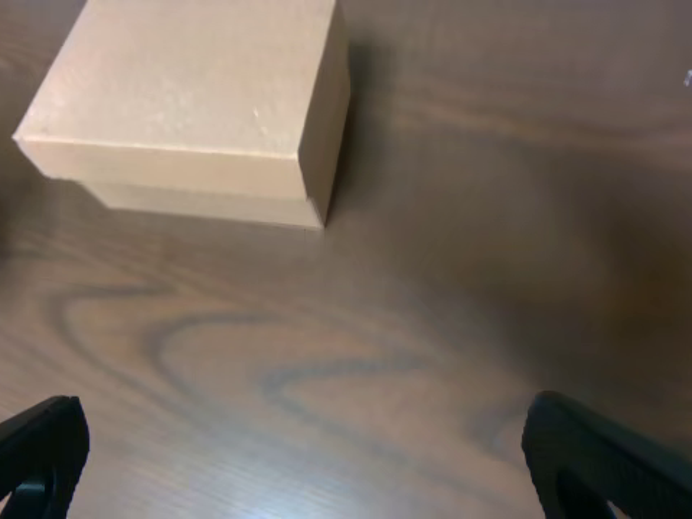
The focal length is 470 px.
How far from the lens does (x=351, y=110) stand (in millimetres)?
392

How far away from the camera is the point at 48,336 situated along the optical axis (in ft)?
1.140

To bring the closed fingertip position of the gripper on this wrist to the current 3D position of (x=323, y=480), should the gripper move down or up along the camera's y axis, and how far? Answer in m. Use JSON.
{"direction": "down", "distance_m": 0.104}

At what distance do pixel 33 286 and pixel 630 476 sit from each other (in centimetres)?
42.1

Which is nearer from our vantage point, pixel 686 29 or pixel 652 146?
pixel 652 146

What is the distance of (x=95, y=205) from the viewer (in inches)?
15.24

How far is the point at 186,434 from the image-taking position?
31.0cm

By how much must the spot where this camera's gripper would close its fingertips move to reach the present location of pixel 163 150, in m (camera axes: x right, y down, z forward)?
(-0.099, -0.099, 0.174)

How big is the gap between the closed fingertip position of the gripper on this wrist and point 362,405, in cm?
22.2

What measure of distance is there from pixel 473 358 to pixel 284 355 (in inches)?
4.92

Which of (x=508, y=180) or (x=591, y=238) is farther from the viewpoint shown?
(x=508, y=180)

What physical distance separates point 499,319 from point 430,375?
0.059 meters

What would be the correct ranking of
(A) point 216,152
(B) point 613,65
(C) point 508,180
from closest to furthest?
1. (A) point 216,152
2. (C) point 508,180
3. (B) point 613,65

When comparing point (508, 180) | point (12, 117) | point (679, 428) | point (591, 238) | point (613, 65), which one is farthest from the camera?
point (12, 117)

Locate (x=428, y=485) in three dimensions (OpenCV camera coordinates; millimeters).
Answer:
(49, 136, 287)

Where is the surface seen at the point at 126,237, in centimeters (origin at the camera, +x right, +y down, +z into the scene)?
(-18.3, -1.9, 37.2)

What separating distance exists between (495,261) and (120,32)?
1.008ft

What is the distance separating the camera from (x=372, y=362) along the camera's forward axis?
316 mm

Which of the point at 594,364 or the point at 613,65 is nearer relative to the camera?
the point at 594,364

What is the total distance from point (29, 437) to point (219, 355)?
0.261 m

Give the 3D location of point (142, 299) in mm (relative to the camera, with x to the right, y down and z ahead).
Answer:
(-159, 31, 351)

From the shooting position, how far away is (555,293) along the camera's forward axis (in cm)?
32.0

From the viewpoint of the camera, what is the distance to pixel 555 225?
337mm

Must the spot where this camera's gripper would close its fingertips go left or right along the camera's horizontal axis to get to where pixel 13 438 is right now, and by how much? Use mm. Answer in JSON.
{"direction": "left", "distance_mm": 43}

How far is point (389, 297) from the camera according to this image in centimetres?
33.1

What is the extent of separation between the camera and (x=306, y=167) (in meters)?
0.276

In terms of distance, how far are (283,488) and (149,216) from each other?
0.235 metres
